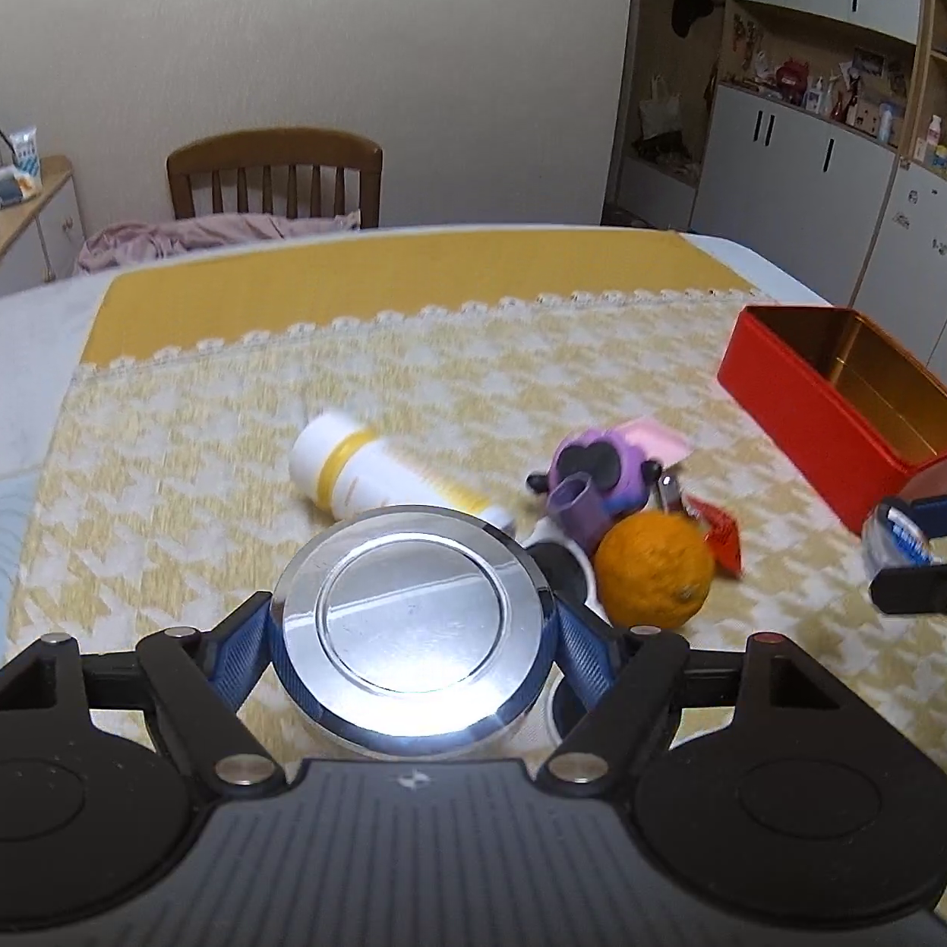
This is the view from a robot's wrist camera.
Query: open gripper how much for the shiny silver lid?
Result: 65 mm
Query: Give me the range from the camera to the shiny silver lid.
Result: 132 mm
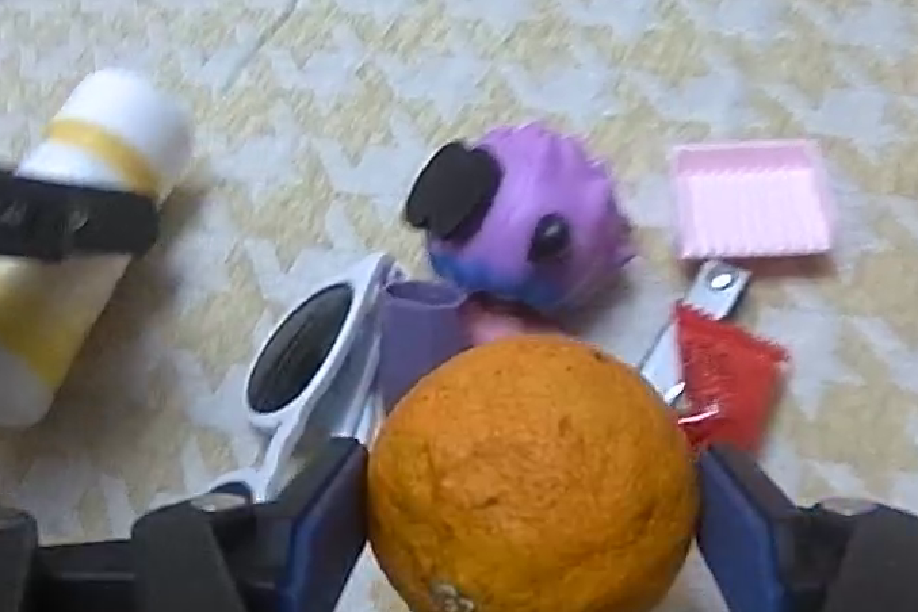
Query: open gripper how much for the purple toy at (517, 214)?
Result: 49 mm
Query: Give me the range from the camera to the orange.
Result: 124 mm
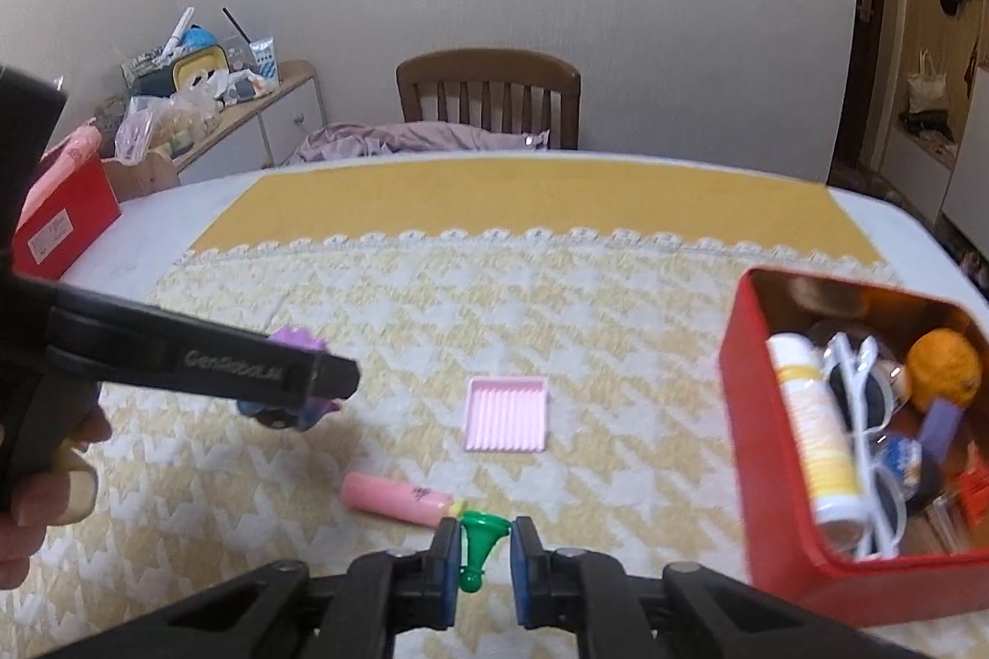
Query: open gripper how much for the pink tray?
Result: 43 mm
Query: Give me the range from the camera to the pink tube at (399, 500).
Result: 235 mm
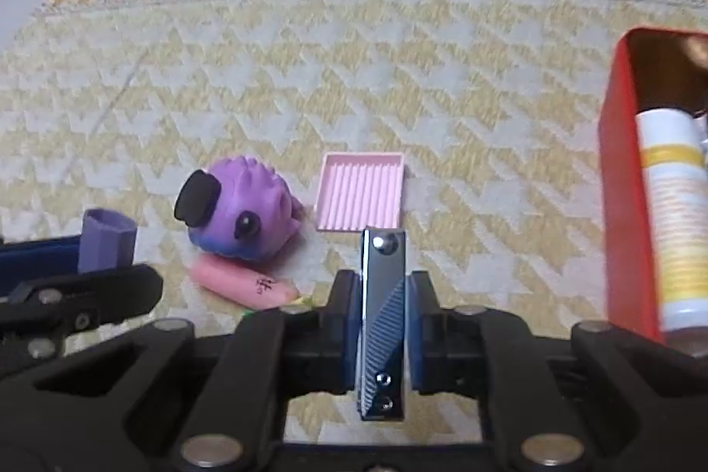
Query: open gripper how much for the toy at (239, 209)?
Result: 52 mm
Query: Give me the range from the camera to the toy at (239, 209).
Result: 244 mm
